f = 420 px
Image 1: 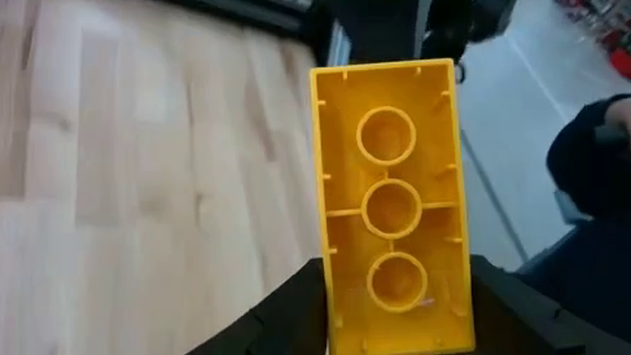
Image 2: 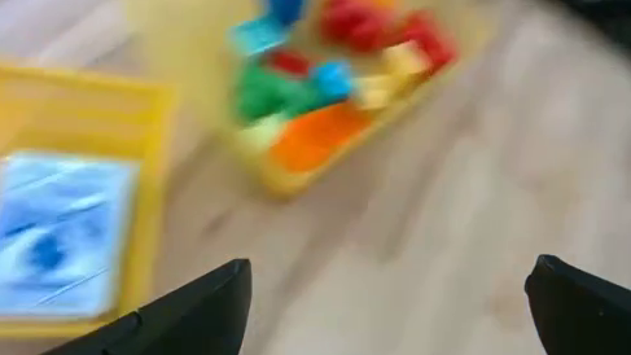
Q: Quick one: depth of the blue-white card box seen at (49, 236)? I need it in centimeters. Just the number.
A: 24.0
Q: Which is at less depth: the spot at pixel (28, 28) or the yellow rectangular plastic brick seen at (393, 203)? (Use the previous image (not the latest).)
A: yellow rectangular plastic brick seen at (393, 203)
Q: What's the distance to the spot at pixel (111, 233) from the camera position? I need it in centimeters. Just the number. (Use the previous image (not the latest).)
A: 32.2
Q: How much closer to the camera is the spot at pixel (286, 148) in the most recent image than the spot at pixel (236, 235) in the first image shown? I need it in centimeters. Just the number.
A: 8.3
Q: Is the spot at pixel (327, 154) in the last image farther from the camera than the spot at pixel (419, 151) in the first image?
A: yep
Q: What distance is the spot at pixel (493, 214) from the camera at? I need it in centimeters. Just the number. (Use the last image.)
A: 36.6
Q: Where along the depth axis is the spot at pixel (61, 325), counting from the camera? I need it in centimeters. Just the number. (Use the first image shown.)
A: 27.2
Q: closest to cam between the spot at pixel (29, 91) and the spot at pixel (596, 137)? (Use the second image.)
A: spot at pixel (29, 91)
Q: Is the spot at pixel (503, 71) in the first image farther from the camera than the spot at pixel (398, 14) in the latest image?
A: yep
